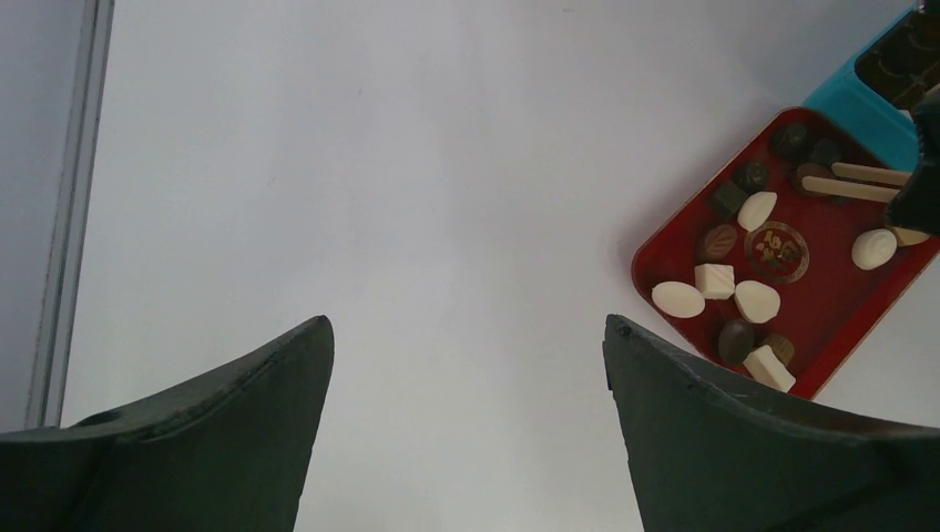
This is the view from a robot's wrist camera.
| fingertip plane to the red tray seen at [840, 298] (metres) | 0.14 |
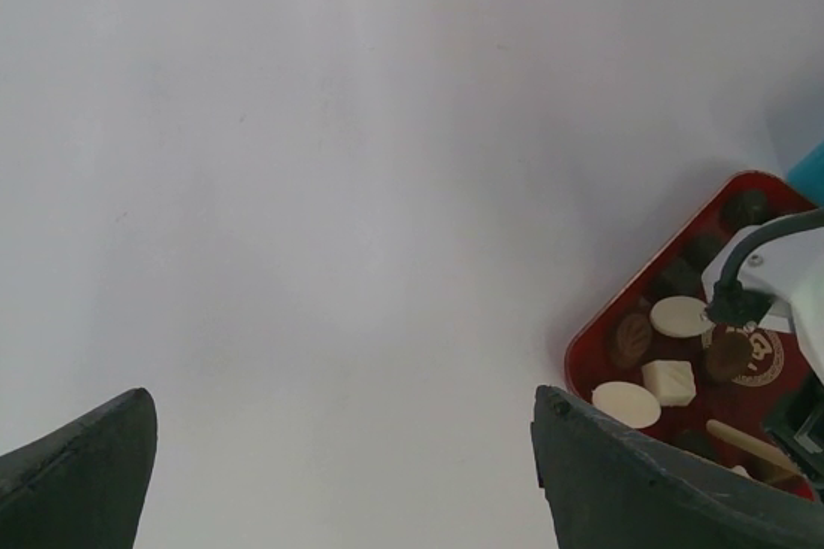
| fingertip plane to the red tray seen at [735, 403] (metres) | 0.14 |
